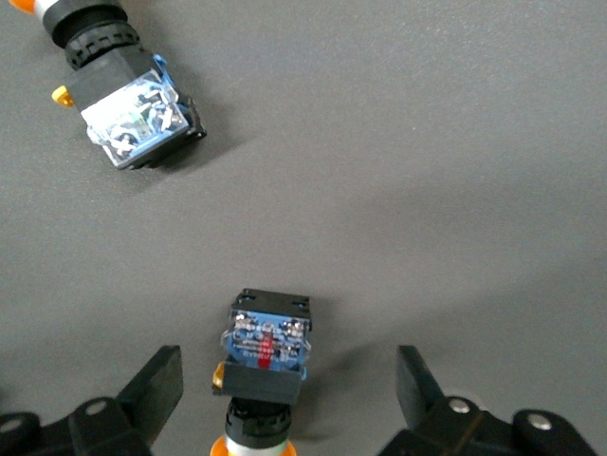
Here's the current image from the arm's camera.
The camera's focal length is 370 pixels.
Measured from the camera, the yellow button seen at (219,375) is 16.0 cm away.
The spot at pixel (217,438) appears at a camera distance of 18.7 cm.
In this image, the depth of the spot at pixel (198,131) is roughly 15.2 cm.
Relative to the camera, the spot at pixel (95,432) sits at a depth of 9.3 cm.
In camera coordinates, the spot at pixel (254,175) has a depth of 16.8 cm.
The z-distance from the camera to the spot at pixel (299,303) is 16.8 cm.
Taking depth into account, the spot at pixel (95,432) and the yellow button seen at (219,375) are 6.9 cm apart.
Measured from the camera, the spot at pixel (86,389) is 18.2 cm away.
